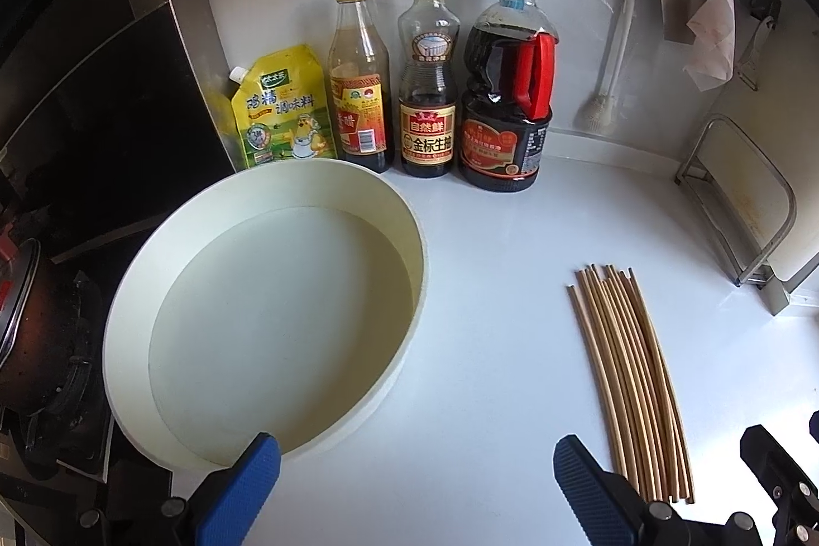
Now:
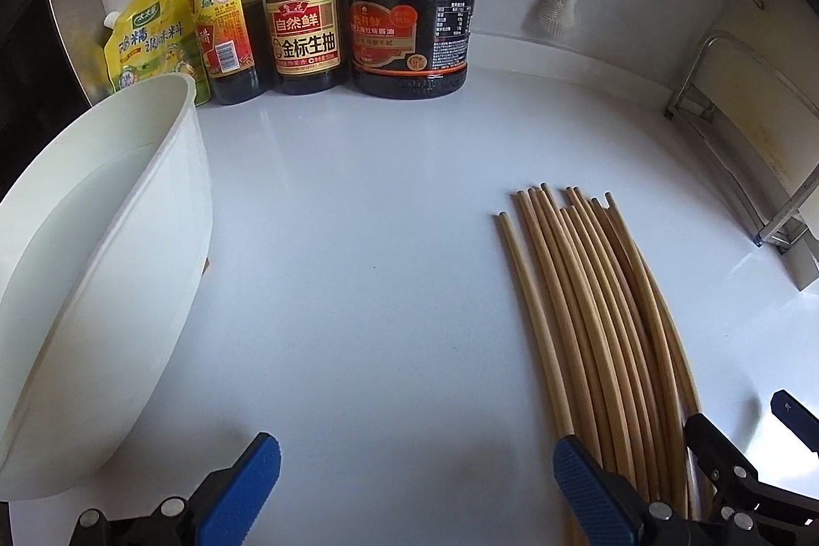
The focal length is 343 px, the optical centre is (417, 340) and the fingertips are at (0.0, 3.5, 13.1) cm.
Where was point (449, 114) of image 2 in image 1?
[527, 203]
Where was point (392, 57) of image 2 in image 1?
[497, 165]
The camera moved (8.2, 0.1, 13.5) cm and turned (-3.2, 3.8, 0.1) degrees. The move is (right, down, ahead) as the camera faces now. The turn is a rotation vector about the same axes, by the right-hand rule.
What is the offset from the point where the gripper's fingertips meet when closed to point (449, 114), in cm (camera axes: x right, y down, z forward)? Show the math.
Match in image 1: (527, 203)
Lens distortion: too large to triangulate
Depth by eye: about 21.9 cm
Right of the camera: about 2.4 cm
Down from the camera: about -17.2 cm
From the fingertips = (right, down, depth) - fingertips = (2.4, -17.2, 21.9) - (0.0, 3.5, 13.1) = (2.4, -20.7, 8.8) cm
Would closing now pinch that exact spot? no
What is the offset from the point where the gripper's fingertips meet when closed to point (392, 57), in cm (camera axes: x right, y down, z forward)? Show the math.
Match in image 1: (497, 165)
Lens distortion: too large to triangulate
Depth by eye: about 18.9 cm
Right of the camera: about -1.8 cm
Down from the camera: about -21.0 cm
From the fingertips = (right, down, depth) - fingertips = (-1.8, -21.0, 18.9) - (0.0, 3.5, 13.1) = (-1.8, -24.5, 5.8) cm
Would closing now pinch that exact spot? no
